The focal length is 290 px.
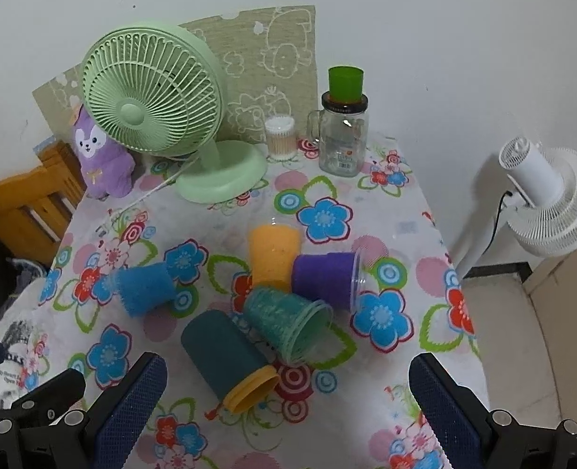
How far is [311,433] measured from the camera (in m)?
0.253

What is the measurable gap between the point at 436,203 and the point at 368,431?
67.6 cm

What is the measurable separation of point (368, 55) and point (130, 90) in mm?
409

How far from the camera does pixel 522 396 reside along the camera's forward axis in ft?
2.454

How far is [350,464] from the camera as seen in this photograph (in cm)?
22.6

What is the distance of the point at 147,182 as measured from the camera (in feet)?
1.803

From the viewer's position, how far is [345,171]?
48.5 cm

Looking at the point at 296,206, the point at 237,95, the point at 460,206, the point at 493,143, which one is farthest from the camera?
the point at 460,206

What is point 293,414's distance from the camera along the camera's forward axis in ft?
0.879

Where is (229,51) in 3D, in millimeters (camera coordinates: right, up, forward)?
(-103, 333, 441)

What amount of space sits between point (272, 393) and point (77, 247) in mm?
459

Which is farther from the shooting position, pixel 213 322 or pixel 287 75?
pixel 287 75

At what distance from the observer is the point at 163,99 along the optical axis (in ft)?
0.939

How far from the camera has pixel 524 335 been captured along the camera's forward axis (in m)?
0.909

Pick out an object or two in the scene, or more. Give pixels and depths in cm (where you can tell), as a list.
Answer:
- purple cup (328, 275): 30.9 cm
- orange cup (273, 254): 34.0 cm
- white fan (549, 199)
- blue cup (146, 289): 32.8 cm
- green cup (285, 322): 27.5 cm

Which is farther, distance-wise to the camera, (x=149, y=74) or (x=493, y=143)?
(x=493, y=143)

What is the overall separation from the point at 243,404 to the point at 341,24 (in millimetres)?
581

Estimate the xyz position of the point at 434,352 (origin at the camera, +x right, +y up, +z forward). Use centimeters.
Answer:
(17.6, -13.6, 29.5)
